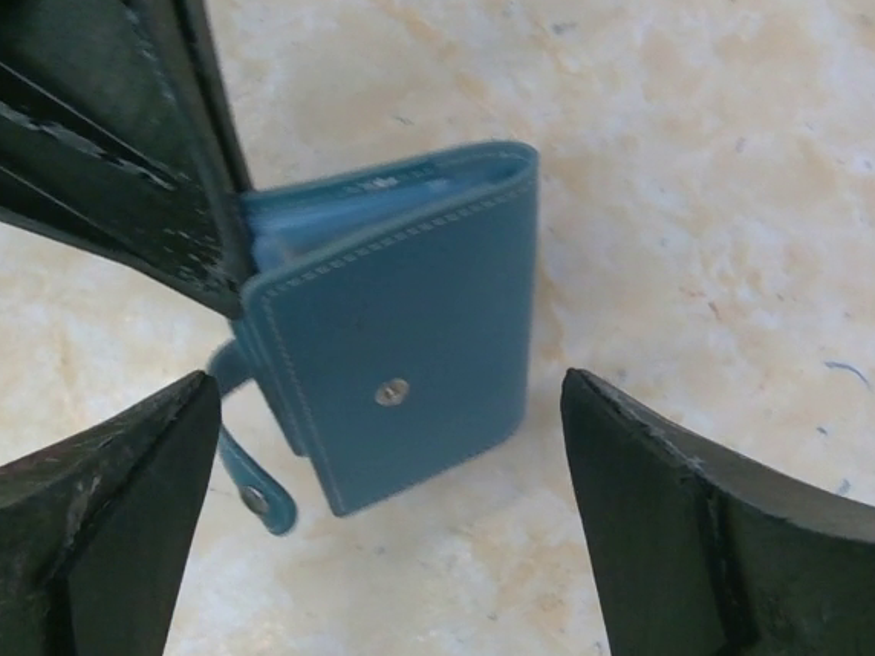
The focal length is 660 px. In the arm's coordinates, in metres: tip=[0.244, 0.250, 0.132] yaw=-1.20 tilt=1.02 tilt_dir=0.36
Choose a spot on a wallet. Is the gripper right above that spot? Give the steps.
Wallet: pixel (401, 366)
Where the gripper would land: (388, 385)
Gap right in the picture ≈ 0.003 m
Gap up in the picture ≈ 0.004 m
Picture right, in the arm's axes = (cos(yaw), sin(yaw)) = (cos(-1.20), sin(-1.20)) = (0.362, -0.932)
Picture up, in the arm's axes = (-sin(yaw), cos(yaw)) = (0.932, 0.362)
Move = gap right × picture right + gap up × picture up = 0.003 × (0.362, -0.932) + 0.004 × (0.932, 0.362) = (0.005, -0.001) m
Target = tip + move = (0.244, 0.250) + (0.005, -0.001) = (0.249, 0.249) m
Length of the move = √(0.005² + (-0.001)²) = 0.005 m
Lined up (within 0.02 m)? 0.005 < 0.02, so yes
